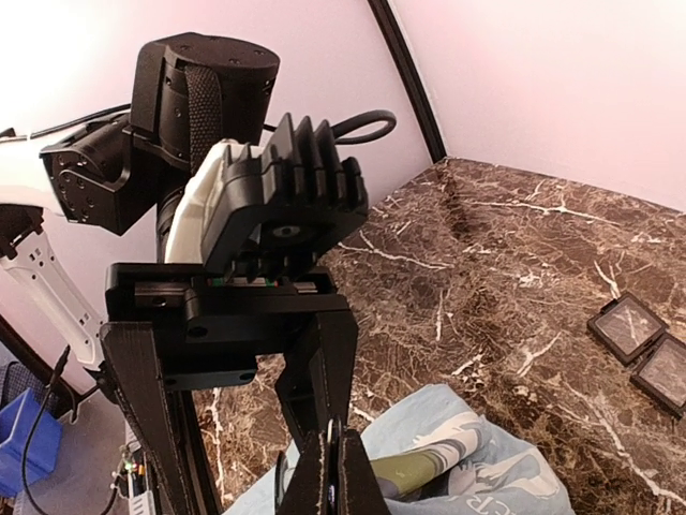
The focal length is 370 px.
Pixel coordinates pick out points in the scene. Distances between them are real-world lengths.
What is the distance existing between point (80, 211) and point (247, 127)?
0.133 meters

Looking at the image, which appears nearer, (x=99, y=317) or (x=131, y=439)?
(x=99, y=317)

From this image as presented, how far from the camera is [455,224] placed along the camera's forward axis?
1.915ft

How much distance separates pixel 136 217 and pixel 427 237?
473 millimetres

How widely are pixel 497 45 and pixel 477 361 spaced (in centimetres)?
51.1

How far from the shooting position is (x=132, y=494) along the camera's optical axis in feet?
1.271

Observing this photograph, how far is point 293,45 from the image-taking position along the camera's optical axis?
25.02 inches

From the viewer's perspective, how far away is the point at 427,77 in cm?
72.2

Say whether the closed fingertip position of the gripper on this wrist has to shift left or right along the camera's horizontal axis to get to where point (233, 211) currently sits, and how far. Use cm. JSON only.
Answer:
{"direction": "left", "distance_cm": 2.4}

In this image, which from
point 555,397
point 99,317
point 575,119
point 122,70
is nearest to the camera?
point 555,397

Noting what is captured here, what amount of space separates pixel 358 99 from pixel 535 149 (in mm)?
377

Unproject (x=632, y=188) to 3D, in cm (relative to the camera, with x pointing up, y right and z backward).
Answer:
(10.7, 46.1, -42.7)

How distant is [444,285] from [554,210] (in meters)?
0.222

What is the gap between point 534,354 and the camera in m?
0.339

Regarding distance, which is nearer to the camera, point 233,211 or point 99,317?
point 233,211

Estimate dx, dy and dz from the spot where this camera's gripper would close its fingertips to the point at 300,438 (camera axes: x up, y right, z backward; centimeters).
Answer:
(-3.3, -1.6, -6.5)

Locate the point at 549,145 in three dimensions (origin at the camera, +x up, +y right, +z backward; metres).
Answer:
(0.197, 0.377, -0.544)

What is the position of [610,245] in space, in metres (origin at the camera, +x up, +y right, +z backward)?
(0.017, 0.368, -0.391)

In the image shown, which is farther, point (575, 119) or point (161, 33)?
point (161, 33)

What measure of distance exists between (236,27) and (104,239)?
18.24 inches

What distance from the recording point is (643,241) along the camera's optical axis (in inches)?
14.28

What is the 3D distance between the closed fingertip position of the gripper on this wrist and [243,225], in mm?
65

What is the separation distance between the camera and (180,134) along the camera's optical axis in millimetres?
167

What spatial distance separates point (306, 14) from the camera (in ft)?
2.044

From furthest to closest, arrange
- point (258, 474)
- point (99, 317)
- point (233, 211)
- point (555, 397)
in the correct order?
1. point (99, 317)
2. point (258, 474)
3. point (555, 397)
4. point (233, 211)

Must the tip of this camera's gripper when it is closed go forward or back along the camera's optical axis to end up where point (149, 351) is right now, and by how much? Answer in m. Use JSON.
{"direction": "forward", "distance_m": 0.022}

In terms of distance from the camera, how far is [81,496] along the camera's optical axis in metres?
0.407
